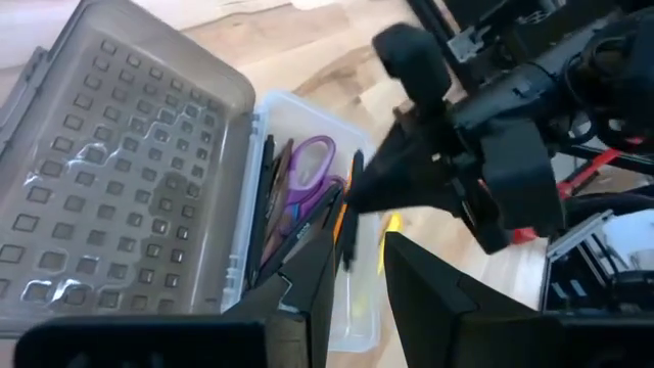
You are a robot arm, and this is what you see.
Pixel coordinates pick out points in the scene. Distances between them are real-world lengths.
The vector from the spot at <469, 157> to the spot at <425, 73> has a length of 6.3 cm.
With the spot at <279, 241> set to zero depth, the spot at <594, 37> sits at -9.5 cm.
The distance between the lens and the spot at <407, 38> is 18.0 cm.
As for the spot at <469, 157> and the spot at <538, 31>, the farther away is the spot at <538, 31>.
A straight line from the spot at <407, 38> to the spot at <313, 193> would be 17.5 cm long.
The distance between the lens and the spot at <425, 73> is 18.8 cm.
